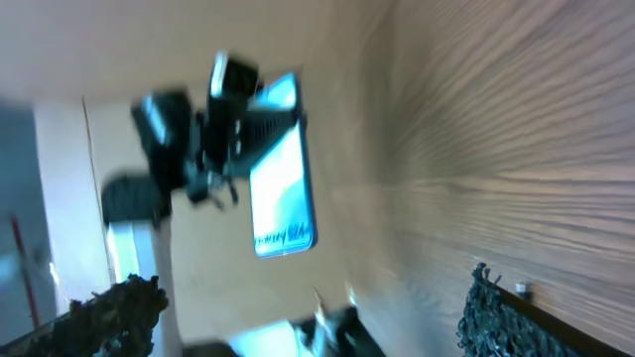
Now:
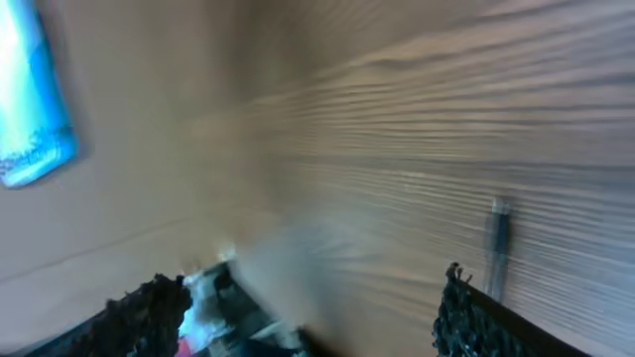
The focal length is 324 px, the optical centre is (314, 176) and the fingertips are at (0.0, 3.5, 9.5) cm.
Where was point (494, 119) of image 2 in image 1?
[513, 233]
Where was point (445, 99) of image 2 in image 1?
[486, 215]
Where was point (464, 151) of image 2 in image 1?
[501, 248]
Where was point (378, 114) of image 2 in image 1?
[451, 215]
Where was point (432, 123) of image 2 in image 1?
[482, 227]
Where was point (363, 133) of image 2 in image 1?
[444, 224]
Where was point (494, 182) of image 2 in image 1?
[519, 271]
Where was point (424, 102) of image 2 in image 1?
[475, 214]
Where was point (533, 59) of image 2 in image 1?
[528, 204]
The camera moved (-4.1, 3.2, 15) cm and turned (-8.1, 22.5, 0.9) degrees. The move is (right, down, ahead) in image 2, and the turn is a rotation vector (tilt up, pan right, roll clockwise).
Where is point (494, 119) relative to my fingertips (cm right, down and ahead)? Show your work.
Match in image 1: (513, 233)
Lens distortion: small
Corrected for the turn = (513, 233) rotated by (8.1, -22.5, -0.9) degrees = (365, 180)
Disparity in x = 365 - 494 = -129 px
Pixels from centre = 365 - 314 = 51 px
Depth = (focal length × move right - pixels from centre × move ahead) / disparity = (324 × (-4.1) - 51 × 15) / (-129) = (-1328.4 - 765) / (-129) = -2093.4 / (-129) = 16.2 cm
Right of the camera = (x - centre x) × depth / focal length = (494 - 314) × 16.2 / 324 = 9.0 cm
Down from the camera = (y - centre y) × depth / focal length = (119 - 176) × 16.2 / 324 = -2.9 cm
Offset = (right, down, depth) - fingertips = (9.0, -2.9, 16.2) - (0.0, 3.5, 9.5) = (9.0, -6.4, 6.7) cm
Would closing now pinch that exact spot? no
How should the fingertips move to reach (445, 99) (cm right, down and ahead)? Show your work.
Match in image 1: (486, 215)
Lens distortion: small
Corrected for the turn = (486, 215) rotated by (8.1, -22.5, -0.9) degrees = (344, 165)
Disparity in x = 344 - 445 = -101 px
Pixels from centre = 344 - 314 = 30 px
Depth = (focal length × move right - pixels from centre × move ahead) / disparity = (324 × (-4.1) - 30 × 15) / (-101) = (-1328.4 - 450) / (-101) = -1778.4 / (-101) = 17.6 cm
Right of the camera = (x - centre x) × depth / focal length = (445 - 314) × 17.6 / 324 = 7.1 cm
Down from the camera = (y - centre y) × depth / focal length = (99 - 176) × 17.6 / 324 = -4.2 cm
Offset = (right, down, depth) - fingertips = (7.1, -4.2, 17.6) - (0.0, 3.5, 9.5) = (7.1, -7.7, 8.1) cm
Would closing now pinch that exact spot? no
